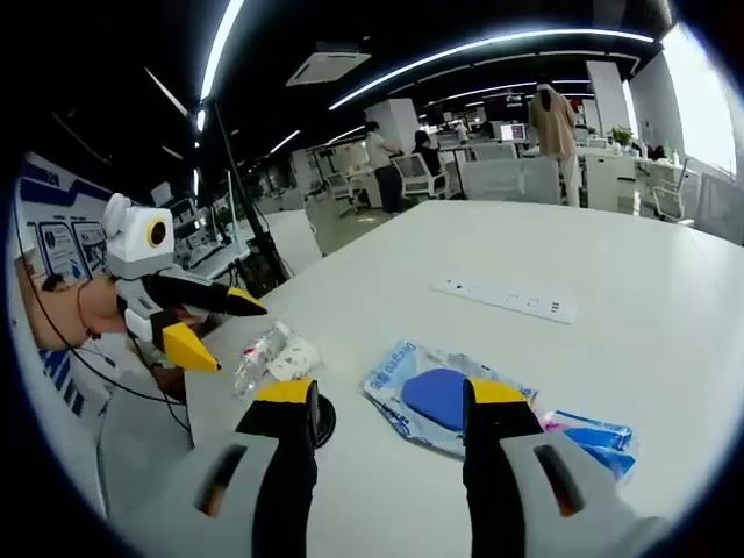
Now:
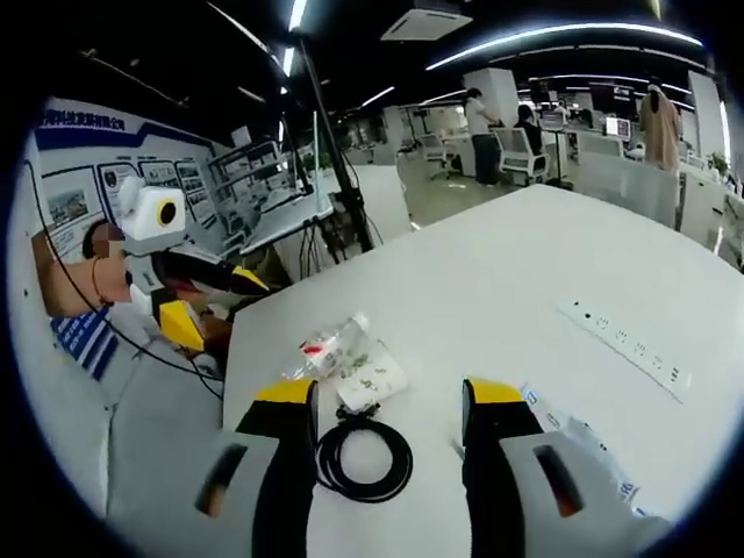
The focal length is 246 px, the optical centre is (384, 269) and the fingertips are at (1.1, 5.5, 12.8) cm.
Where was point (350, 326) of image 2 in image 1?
[274, 331]
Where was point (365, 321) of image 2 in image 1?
[286, 327]
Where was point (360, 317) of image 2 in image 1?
[281, 325]
